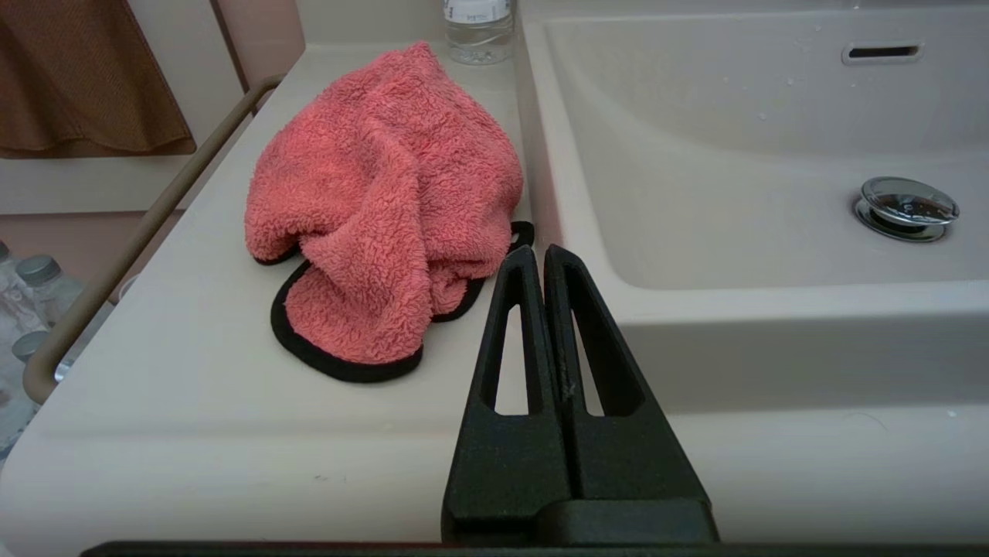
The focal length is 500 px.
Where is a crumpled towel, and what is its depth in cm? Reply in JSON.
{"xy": [379, 201], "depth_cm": 20.9}
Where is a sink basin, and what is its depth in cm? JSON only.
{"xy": [735, 201], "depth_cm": 41.8}
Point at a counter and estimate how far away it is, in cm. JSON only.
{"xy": [194, 401], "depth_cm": 20.9}
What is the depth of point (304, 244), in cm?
23.7
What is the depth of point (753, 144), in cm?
46.5
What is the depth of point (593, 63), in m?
0.44
